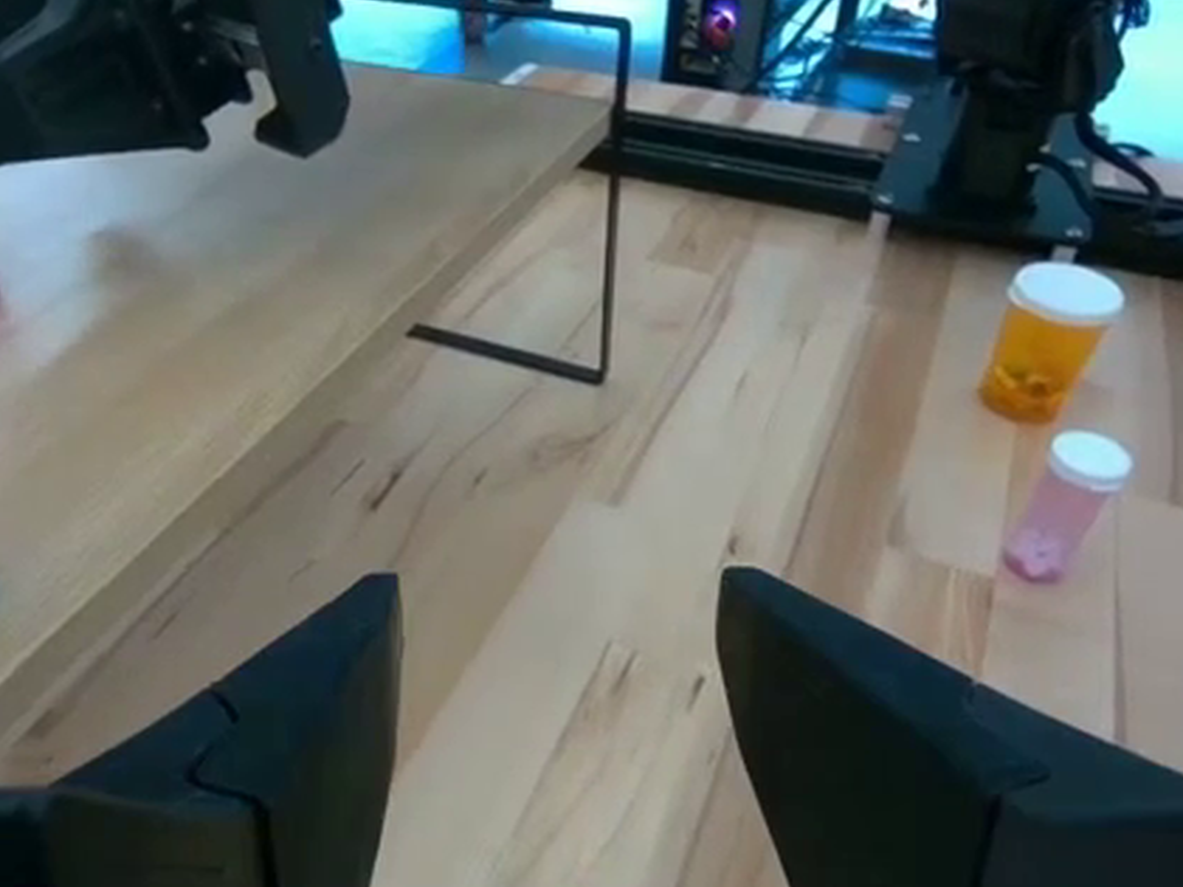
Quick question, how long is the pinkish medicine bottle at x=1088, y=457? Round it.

around 7 cm

